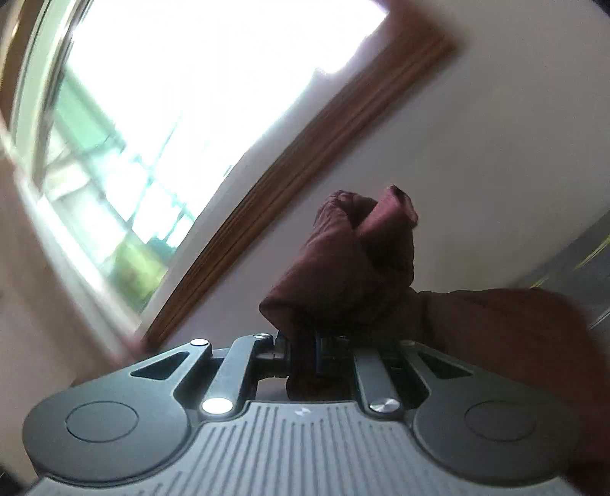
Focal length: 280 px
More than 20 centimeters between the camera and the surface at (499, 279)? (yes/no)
Yes

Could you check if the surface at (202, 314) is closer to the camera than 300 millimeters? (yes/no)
No

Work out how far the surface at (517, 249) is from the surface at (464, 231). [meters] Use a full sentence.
From the surface at (517, 249) to the surface at (464, 231) it is 0.102 meters.

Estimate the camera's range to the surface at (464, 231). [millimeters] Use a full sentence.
The estimated depth of the surface at (464, 231) from the camera is 392 millimeters.

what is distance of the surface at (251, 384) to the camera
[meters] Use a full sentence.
Relative to the camera, the surface at (251, 384) sits at a depth of 0.070 meters.

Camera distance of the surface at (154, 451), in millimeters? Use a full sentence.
The surface at (154, 451) has a depth from the camera of 39 millimeters.

